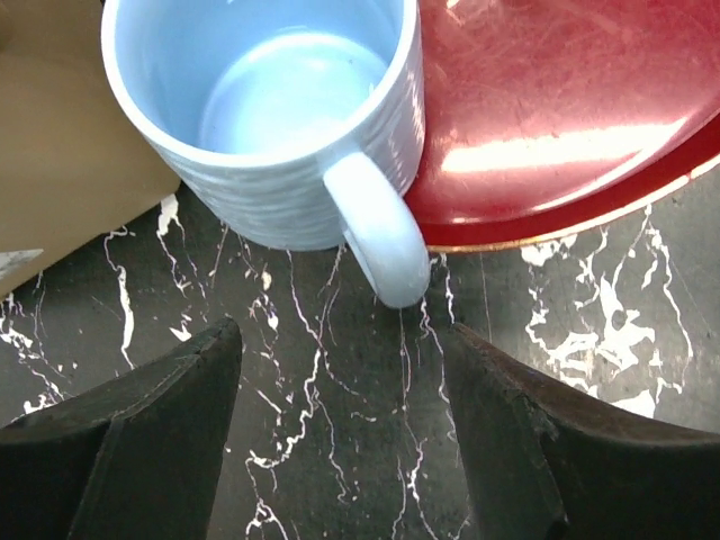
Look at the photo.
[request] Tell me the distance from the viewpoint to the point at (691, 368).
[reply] ~20.7 centimetres.
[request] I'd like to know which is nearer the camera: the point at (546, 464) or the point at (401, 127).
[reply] The point at (546, 464).
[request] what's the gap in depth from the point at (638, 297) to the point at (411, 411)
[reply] ~3.2 centimetres.
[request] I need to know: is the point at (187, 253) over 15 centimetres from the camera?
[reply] Yes.
